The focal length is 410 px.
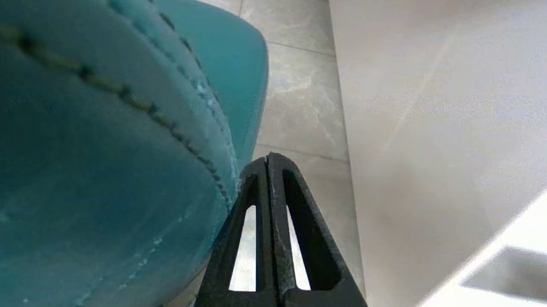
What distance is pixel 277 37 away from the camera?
1.67 metres

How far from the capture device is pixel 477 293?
627 millimetres

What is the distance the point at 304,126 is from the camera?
1.32 m

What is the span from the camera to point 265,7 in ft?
6.03

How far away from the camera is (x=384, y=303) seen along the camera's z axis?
2.846ft

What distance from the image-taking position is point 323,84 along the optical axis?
1.51 m

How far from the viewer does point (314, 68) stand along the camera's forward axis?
1567mm
